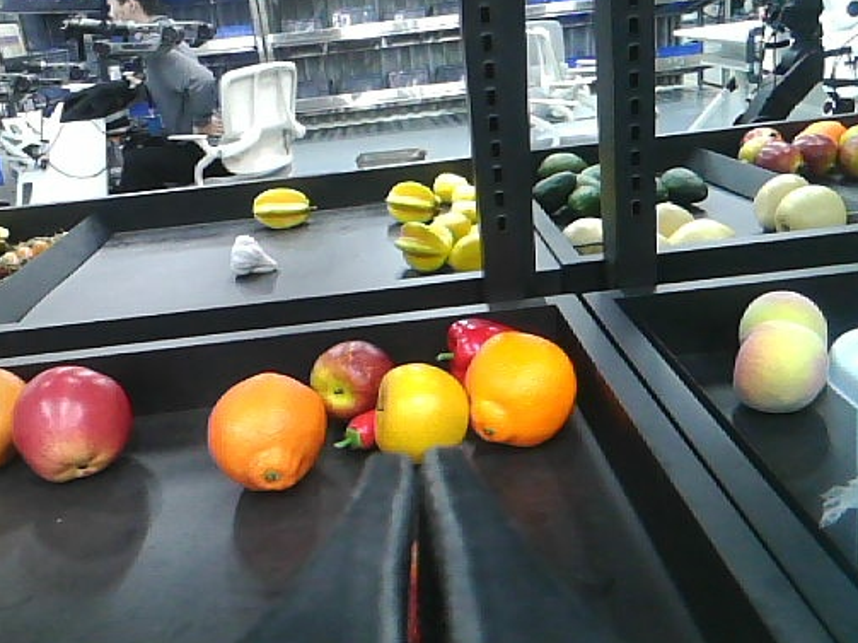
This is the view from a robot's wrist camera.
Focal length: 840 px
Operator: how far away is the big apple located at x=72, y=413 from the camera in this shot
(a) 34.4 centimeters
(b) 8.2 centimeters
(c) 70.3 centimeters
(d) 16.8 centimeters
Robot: (c) 70.3 centimeters
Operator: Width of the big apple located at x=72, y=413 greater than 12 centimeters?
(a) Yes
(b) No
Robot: (b) No
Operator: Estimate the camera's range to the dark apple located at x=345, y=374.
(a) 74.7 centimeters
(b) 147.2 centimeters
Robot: (a) 74.7 centimeters
